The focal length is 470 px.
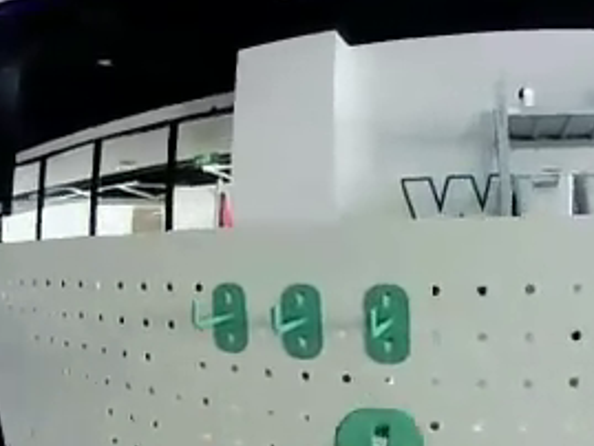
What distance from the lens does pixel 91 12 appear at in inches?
107.55

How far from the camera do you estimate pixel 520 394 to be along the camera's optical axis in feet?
0.714

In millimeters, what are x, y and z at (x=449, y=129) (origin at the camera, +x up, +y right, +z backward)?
(570, 893, -2644)

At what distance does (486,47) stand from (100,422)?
9.496ft

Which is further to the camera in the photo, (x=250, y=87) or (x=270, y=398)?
(x=250, y=87)

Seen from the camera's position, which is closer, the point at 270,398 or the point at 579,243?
the point at 579,243

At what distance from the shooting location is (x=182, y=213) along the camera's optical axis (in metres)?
4.027

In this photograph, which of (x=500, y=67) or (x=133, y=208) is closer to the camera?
(x=500, y=67)

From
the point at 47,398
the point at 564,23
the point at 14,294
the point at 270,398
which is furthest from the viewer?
the point at 564,23

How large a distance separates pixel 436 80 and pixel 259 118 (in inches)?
44.71

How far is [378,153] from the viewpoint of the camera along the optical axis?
9.239 feet

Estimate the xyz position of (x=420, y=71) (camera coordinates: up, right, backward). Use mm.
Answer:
(963, 752, -2765)

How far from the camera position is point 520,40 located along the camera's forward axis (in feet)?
8.191

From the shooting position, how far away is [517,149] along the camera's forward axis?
2.456 metres

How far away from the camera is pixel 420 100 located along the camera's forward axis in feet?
8.996

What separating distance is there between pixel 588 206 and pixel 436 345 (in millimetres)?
2006

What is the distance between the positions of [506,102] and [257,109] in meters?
1.562

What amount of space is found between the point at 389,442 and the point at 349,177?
2694 millimetres

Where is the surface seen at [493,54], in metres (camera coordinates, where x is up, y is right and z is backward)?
(1.064, 1.170, -2.564)

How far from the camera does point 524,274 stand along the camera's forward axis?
0.222 m

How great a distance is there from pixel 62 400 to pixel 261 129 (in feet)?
8.777

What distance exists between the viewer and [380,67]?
113.56 inches

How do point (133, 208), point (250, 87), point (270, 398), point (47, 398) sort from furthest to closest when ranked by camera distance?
point (133, 208), point (250, 87), point (47, 398), point (270, 398)
